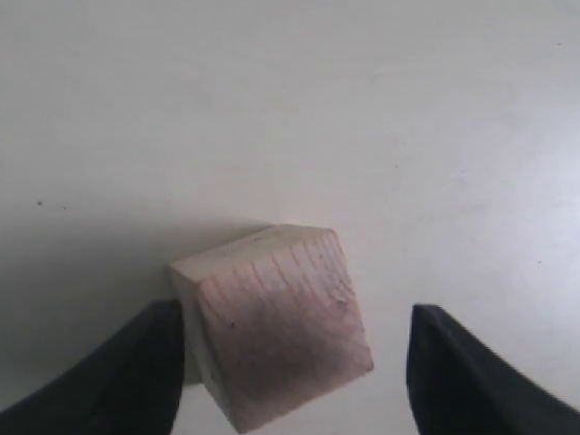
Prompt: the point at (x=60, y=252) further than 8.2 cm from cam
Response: yes

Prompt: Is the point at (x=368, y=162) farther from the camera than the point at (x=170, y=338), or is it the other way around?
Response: That would be the point at (x=368, y=162).

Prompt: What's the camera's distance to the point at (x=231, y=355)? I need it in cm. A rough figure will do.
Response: It's 12 cm away.

